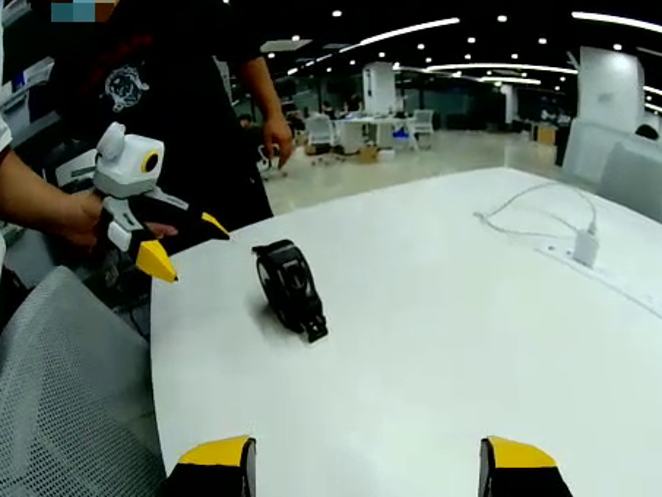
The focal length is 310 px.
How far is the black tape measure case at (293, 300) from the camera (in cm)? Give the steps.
Physical size: about 10.2 cm
Edges: (273, 242), (305, 332)
Size in the image = sqrt((305 - 273)^2 + (332 - 242)^2) = 96 px
Depth = focal length * physical size / size in the image = 310 * 10.2 / 96 = 32.9 cm
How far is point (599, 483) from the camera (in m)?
0.148
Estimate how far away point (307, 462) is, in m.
0.198
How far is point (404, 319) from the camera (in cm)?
32.4
